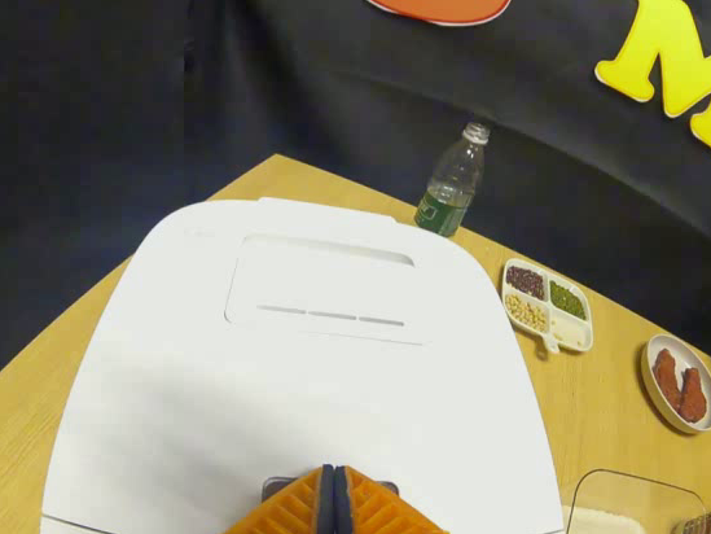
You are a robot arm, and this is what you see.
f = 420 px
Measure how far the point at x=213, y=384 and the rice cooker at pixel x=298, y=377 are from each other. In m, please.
Around 0.037 m
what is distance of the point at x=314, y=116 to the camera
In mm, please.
Around 682 mm
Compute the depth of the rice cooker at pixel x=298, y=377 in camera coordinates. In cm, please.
Around 17.2 cm
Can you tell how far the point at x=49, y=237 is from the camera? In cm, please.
Around 61.2 cm
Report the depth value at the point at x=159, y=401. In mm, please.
Around 147 mm
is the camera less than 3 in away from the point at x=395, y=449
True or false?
False
